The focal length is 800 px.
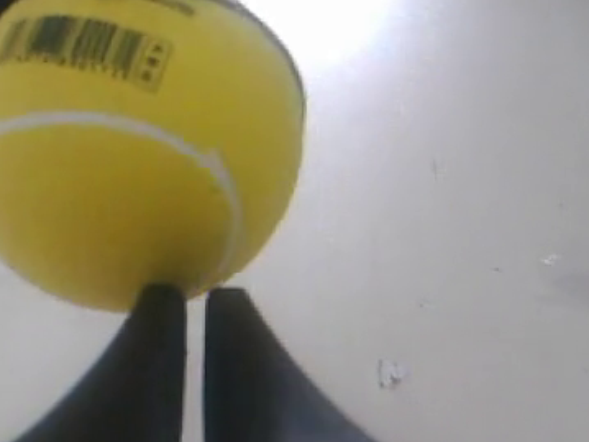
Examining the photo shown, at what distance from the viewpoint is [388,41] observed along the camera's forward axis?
43.5cm

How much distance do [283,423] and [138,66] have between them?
0.204 ft

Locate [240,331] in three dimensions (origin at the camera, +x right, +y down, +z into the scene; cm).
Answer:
(-0.7, 1.4, 10.1)

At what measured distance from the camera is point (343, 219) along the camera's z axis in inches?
13.14

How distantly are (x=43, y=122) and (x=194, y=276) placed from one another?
36mm

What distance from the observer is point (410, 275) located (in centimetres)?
31.7

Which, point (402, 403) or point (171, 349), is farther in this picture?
point (402, 403)

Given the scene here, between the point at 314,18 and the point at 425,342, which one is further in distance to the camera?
the point at 314,18

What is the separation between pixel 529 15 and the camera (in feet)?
1.550

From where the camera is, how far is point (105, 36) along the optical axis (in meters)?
0.120

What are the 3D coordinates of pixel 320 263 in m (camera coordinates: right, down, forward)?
(0.010, 0.016, 0.315)

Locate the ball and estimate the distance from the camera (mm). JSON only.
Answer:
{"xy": [130, 135], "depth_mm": 119}

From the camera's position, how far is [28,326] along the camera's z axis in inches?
10.83

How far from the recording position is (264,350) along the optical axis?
0.097 meters

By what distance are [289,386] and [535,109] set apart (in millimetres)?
345

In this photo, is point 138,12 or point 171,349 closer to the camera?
point 171,349

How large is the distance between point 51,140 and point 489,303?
0.226m

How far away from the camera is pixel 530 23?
1.530 ft
